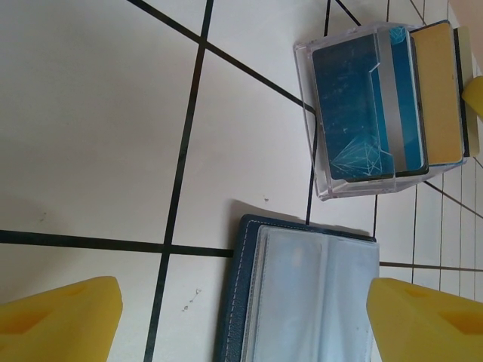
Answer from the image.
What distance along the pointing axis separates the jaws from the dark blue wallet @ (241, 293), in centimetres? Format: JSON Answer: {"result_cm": 4}
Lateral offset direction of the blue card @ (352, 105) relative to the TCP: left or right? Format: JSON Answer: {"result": "right"}
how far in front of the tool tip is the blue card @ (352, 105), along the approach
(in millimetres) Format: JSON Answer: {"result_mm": 124}
